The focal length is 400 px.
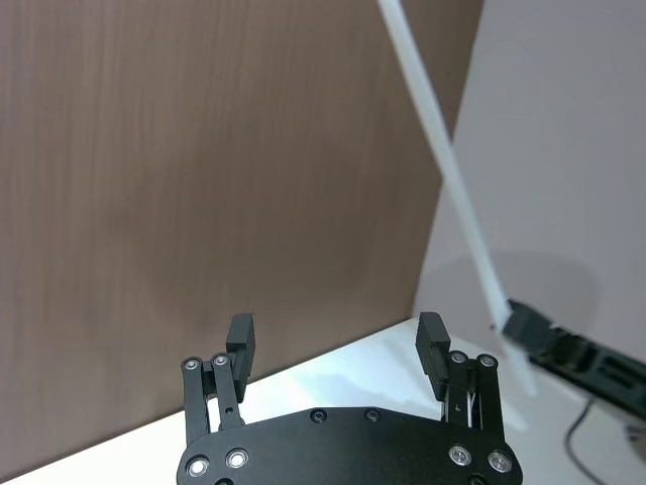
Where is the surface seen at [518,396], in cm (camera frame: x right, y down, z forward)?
(34.3, 26.6, 68.9)

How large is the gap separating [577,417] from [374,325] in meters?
0.38

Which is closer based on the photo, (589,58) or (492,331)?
(589,58)

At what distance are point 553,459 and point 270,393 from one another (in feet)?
1.32

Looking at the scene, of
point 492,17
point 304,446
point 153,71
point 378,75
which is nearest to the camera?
point 304,446

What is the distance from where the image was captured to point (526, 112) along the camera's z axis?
2.490 feet

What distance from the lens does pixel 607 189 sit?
692mm

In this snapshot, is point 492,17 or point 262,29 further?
point 492,17

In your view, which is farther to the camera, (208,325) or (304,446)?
(208,325)

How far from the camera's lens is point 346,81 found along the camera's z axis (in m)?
0.56

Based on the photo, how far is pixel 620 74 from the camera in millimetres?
662

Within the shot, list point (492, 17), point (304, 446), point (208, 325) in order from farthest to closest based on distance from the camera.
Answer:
point (492, 17), point (208, 325), point (304, 446)

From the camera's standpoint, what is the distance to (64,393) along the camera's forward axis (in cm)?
38.8

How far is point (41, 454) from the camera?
1.275 ft

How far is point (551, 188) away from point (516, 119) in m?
0.15

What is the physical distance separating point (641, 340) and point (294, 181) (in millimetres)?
663

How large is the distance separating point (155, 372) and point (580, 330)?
2.424 ft

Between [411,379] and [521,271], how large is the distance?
327 millimetres

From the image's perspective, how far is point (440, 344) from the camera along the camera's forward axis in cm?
16.7

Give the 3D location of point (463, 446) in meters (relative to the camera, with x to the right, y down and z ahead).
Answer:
(0.047, 0.067, 0.131)

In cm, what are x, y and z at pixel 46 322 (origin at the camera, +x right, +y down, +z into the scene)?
(-25.0, 7.1, 35.8)

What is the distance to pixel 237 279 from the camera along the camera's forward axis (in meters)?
0.51

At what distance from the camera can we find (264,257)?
0.54 meters
